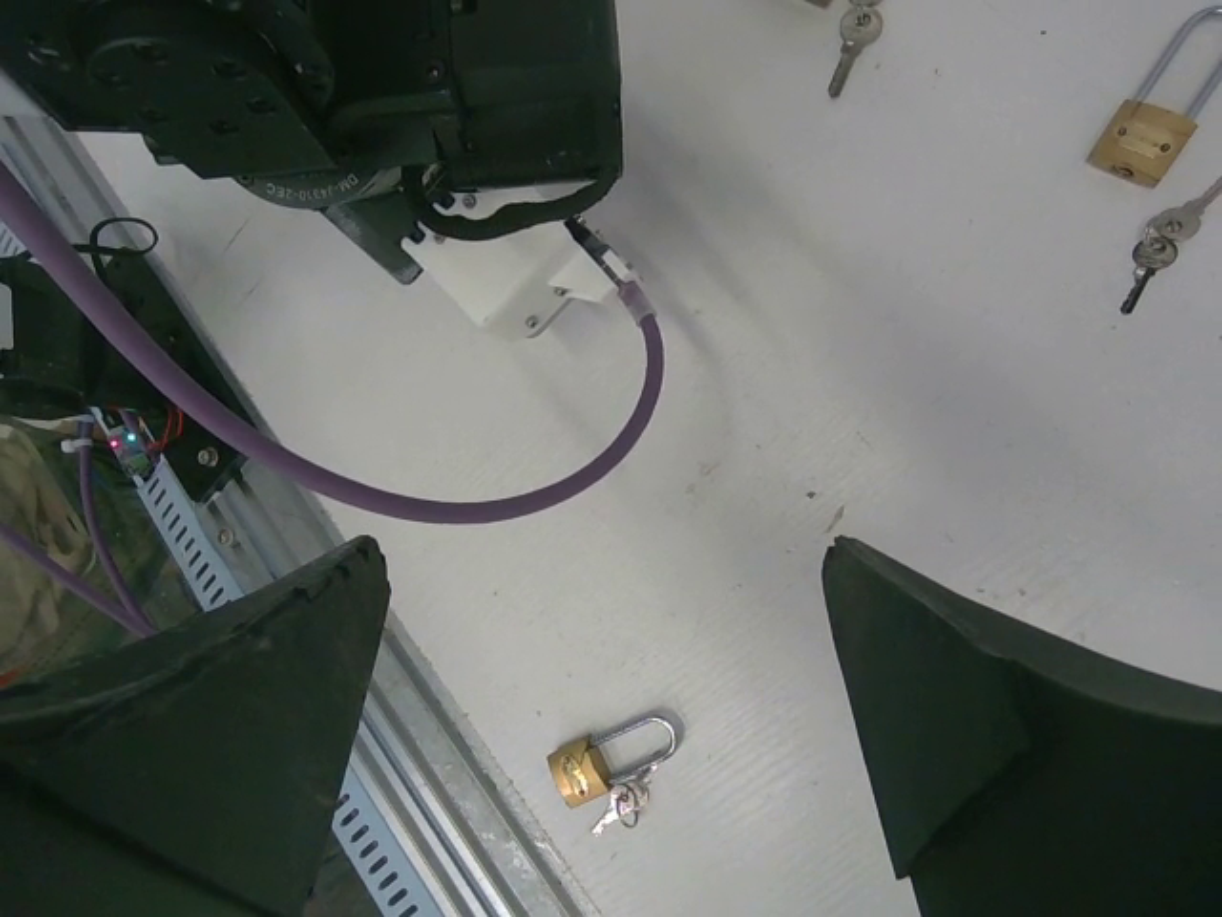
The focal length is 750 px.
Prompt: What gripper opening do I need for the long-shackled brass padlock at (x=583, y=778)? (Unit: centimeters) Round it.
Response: Approximately 3 cm

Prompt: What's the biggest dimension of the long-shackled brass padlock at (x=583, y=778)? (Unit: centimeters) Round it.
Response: Approximately 7 cm

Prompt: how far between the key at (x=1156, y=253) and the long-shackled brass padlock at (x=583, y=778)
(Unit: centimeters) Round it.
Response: Approximately 36 cm

